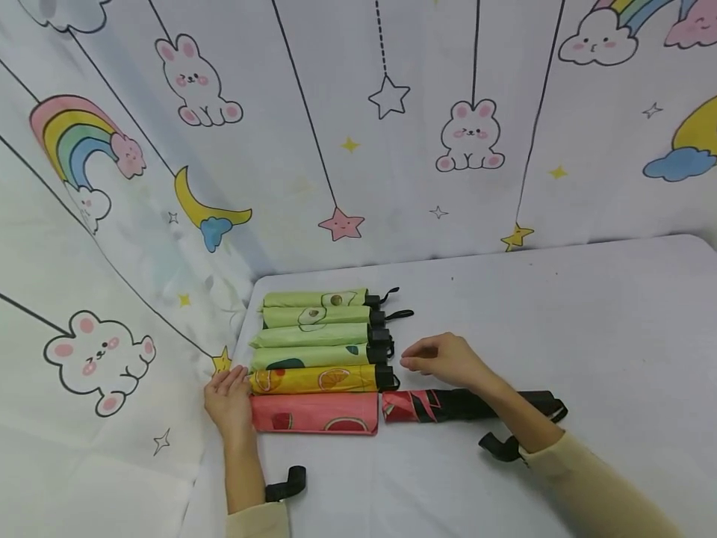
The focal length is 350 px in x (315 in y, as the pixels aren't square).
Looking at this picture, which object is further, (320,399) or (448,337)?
(320,399)

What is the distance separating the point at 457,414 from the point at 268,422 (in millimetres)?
316

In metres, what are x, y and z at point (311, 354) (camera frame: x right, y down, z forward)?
(-0.087, 0.177, 0.654)

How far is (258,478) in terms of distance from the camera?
49.4 cm

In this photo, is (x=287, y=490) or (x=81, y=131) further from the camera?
(x=287, y=490)

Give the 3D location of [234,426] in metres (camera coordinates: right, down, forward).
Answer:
(-0.183, 0.257, 0.514)

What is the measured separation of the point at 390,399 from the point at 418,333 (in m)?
0.17

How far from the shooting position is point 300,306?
76.1cm

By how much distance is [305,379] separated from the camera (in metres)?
0.62

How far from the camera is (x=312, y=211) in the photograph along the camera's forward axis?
745 mm

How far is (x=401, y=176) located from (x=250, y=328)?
483mm

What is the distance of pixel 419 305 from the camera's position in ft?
2.46

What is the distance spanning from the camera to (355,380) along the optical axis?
0.62m

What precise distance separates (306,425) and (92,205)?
19.14 inches

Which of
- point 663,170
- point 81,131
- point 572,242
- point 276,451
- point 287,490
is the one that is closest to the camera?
point 81,131

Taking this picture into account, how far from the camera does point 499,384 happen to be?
0.47m

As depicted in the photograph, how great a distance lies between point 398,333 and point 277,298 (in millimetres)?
290

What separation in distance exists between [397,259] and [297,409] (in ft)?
1.42

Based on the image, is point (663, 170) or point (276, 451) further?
point (663, 170)

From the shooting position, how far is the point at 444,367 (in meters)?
0.51

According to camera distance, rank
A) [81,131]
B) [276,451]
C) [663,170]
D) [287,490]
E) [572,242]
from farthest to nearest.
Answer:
[572,242] > [663,170] > [276,451] > [287,490] > [81,131]

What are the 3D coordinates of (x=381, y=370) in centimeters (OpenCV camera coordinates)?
(4.2, 20.4, 63.4)

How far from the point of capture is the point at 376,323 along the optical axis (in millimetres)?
704
